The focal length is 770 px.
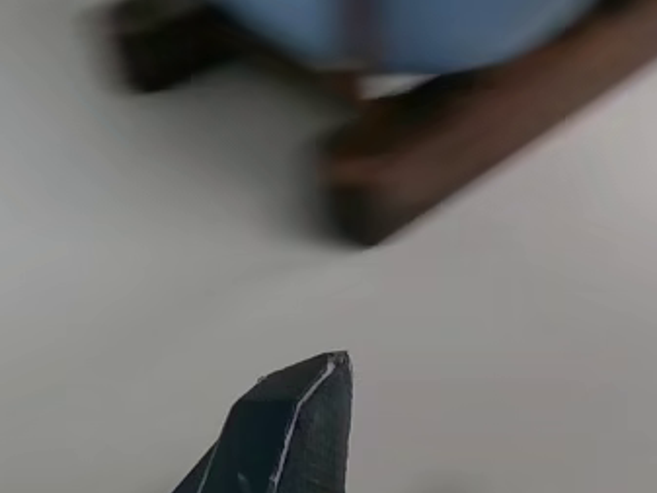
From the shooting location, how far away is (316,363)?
9.5 centimetres

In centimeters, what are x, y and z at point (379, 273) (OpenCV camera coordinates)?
(1.2, 0.7, 18.0)

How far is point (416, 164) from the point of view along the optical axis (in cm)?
18.3

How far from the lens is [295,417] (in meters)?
0.076

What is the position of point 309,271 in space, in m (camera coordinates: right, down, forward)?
(-0.004, 0.006, 0.182)

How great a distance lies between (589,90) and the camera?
217mm

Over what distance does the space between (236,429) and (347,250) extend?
0.370ft

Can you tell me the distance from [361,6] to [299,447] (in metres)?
0.104

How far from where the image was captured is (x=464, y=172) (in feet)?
0.636

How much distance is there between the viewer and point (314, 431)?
83 millimetres

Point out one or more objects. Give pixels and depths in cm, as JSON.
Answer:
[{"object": "rack", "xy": [560, 57], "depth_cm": 20.8}]

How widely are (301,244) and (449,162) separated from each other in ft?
0.135

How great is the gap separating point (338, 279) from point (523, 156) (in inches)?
2.65

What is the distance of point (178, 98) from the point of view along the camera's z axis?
0.238 m

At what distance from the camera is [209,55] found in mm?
243
